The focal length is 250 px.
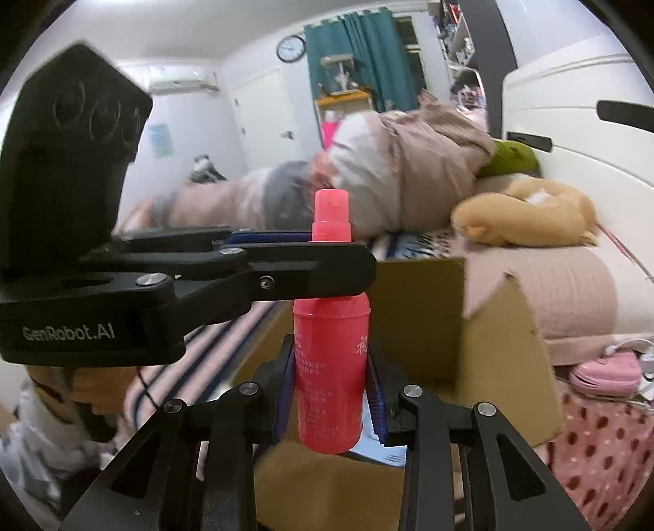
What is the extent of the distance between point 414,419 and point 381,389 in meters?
0.016

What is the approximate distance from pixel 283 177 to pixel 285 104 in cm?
281.1

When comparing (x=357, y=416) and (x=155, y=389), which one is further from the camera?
(x=155, y=389)

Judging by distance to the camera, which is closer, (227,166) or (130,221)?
(130,221)

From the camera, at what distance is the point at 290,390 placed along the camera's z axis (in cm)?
9.1

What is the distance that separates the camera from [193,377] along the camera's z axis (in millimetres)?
368

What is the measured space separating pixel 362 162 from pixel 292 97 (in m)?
2.928

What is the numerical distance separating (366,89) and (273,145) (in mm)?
1502

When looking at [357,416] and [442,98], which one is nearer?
[357,416]

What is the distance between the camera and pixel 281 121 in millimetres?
2831

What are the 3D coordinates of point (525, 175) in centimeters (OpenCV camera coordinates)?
(63.6, -33.3, 56.8)

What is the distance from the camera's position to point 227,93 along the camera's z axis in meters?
2.712

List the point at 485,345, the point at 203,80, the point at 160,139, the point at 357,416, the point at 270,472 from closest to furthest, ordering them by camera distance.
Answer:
the point at 357,416, the point at 270,472, the point at 485,345, the point at 160,139, the point at 203,80

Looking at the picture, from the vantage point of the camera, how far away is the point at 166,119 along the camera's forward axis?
2.006 m

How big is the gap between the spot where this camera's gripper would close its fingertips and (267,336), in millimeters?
69

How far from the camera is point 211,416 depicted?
0.065m

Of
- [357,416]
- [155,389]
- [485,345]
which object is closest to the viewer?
[357,416]

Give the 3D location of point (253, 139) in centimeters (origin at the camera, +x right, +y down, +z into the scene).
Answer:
(-104.5, -198.9, 308.3)

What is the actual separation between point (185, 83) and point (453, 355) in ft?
11.549

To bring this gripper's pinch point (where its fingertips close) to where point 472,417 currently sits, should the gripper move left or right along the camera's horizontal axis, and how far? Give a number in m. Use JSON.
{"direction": "right", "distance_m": 0.045}

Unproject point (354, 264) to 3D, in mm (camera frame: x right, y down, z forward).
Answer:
(9, -5, 86)

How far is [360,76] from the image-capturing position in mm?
2118

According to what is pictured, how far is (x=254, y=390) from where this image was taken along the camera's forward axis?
0.074m

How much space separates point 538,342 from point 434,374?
17.8cm

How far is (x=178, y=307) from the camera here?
47 millimetres

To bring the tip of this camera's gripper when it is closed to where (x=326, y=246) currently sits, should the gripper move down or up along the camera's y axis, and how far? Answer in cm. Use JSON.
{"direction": "up", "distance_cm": 4.7}

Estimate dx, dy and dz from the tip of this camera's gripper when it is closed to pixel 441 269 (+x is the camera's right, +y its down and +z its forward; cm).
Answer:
(9.9, -4.5, 7.5)
